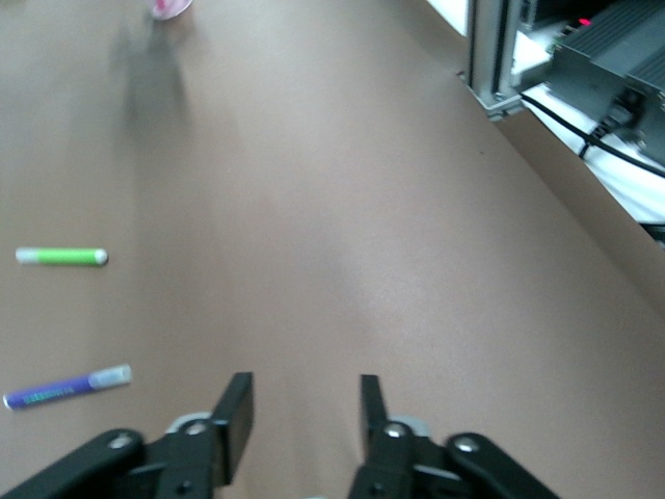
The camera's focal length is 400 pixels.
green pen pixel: column 63, row 257
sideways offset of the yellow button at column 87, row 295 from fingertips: Yellow button not visible.
